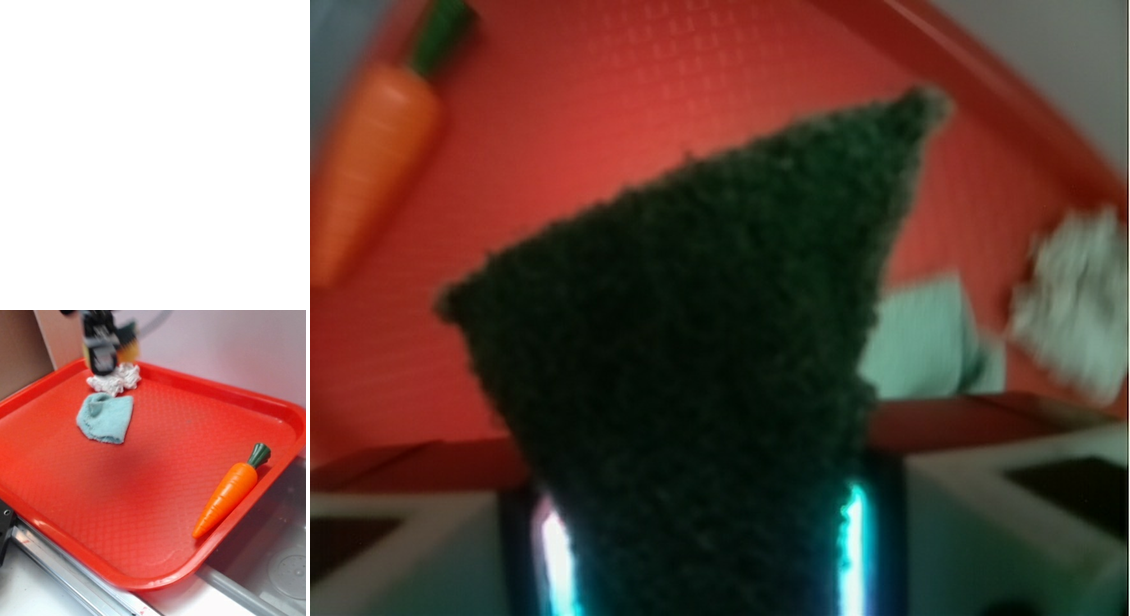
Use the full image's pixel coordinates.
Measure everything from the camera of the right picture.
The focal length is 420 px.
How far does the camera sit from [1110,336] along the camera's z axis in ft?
0.569

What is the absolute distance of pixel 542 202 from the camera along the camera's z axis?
0.554 feet

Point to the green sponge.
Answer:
(696, 387)

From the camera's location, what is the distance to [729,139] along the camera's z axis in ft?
0.545

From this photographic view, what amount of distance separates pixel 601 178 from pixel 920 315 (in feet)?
0.467

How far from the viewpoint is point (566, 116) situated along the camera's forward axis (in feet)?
0.541

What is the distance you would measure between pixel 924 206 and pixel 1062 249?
0.062 m

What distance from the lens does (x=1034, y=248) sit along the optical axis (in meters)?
0.173

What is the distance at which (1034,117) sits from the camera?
15.9 cm

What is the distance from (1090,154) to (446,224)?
0.274 meters

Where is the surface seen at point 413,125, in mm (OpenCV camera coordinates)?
(-115, -75, 160)

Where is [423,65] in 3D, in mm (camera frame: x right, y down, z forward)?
(-112, -101, 160)

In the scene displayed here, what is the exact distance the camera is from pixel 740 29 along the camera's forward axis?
0.528 ft

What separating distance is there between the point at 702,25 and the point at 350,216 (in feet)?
0.535

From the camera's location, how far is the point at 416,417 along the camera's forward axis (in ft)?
0.595
